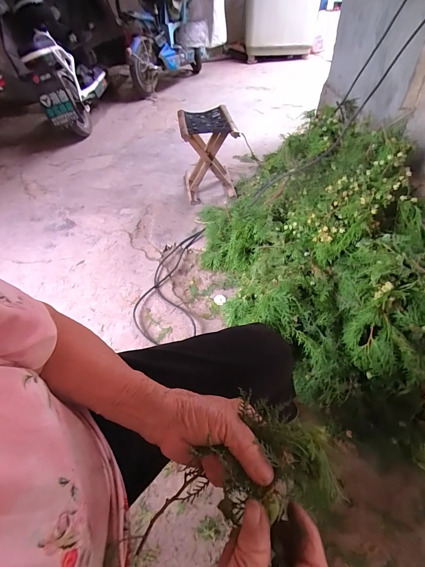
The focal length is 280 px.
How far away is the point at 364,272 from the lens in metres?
0.731

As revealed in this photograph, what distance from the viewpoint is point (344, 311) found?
2.345 ft

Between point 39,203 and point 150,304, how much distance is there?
88.1cm

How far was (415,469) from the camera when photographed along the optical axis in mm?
629

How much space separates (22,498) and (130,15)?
2.551m

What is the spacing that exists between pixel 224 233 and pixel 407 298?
0.669 m

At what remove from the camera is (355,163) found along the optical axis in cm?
88.7

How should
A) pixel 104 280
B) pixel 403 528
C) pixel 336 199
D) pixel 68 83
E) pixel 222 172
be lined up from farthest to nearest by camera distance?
pixel 68 83
pixel 222 172
pixel 104 280
pixel 336 199
pixel 403 528

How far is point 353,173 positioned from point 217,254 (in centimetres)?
53.8

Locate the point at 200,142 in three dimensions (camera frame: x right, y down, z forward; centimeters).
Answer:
(-5.2, -62.5, 122.8)

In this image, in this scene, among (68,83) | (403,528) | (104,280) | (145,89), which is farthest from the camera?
(145,89)

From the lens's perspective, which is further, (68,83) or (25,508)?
(68,83)

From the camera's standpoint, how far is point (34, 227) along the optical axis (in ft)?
4.149

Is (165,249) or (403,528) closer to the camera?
(403,528)

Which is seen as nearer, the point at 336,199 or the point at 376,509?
the point at 376,509

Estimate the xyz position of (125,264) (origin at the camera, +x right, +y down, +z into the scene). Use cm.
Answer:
(-33.7, -7.2, 107.1)

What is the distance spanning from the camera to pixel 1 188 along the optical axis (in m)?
1.458

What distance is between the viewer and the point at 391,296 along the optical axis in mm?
664

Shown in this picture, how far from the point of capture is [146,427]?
26.7 centimetres

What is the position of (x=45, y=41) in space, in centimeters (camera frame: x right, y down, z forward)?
(-97.7, -141.1, 161.3)

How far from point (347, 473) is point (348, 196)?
748mm

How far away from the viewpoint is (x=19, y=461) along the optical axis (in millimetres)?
199

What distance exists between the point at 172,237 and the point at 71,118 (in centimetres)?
102.9
